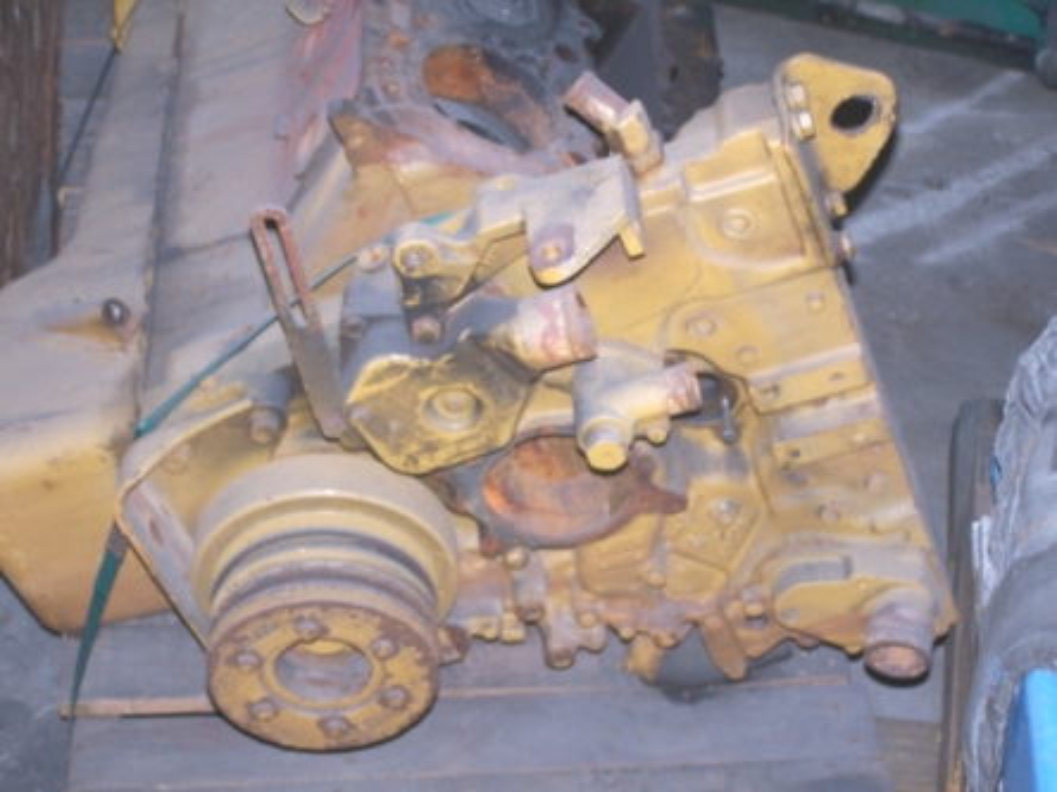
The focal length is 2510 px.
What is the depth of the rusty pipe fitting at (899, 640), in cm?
199.7
